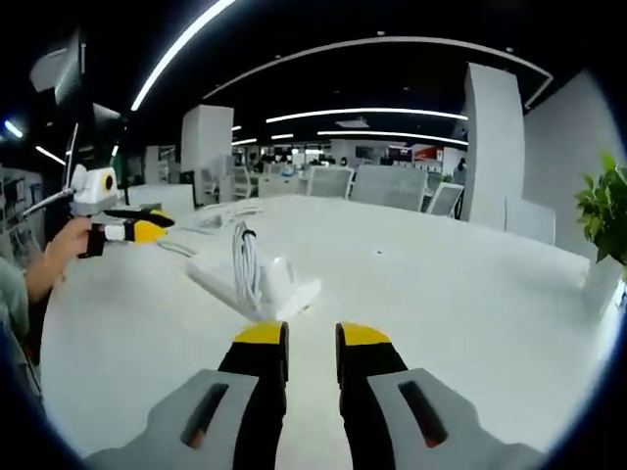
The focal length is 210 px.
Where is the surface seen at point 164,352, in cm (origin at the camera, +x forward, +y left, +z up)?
(14.3, 14.9, -12.0)

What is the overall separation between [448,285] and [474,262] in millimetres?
158

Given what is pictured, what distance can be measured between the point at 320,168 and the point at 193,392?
6.219 ft

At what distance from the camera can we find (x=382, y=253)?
0.41 meters

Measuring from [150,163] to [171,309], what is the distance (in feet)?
19.17

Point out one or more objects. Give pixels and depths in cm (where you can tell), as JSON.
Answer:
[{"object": "charger", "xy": [284, 286]}, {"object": "power strip", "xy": [218, 275], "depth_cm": 25.1}]

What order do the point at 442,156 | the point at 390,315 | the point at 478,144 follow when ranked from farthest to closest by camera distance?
the point at 442,156, the point at 478,144, the point at 390,315

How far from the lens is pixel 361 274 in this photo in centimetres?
32.4

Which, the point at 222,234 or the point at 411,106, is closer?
the point at 222,234

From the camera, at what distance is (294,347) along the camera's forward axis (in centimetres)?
18.1

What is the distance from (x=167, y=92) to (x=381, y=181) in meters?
4.66

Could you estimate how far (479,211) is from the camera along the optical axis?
1844mm

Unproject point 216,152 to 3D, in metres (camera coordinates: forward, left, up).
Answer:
(4.251, 2.265, 1.911)

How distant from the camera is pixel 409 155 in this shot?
428.9 centimetres

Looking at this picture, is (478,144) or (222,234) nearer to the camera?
(222,234)

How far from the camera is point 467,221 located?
2.00 m

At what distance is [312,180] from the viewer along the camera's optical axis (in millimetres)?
1822

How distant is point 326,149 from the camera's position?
488.4cm
